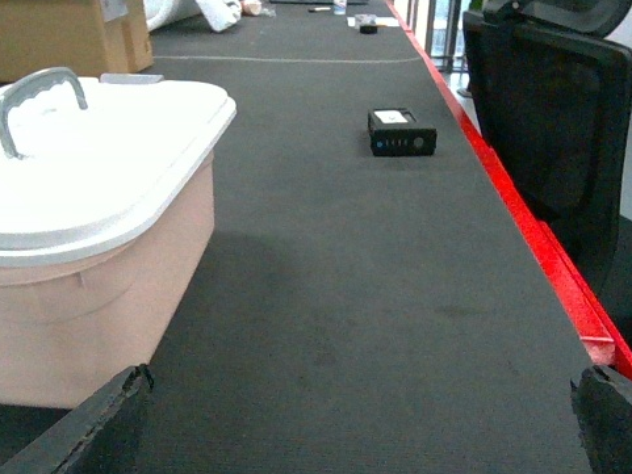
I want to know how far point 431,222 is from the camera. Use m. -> 0.646 m
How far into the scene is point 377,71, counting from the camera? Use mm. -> 1398 mm
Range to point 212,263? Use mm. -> 553 mm
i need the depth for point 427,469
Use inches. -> 13.3 in
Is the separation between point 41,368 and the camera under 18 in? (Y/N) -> Y
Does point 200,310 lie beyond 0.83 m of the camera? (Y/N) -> N
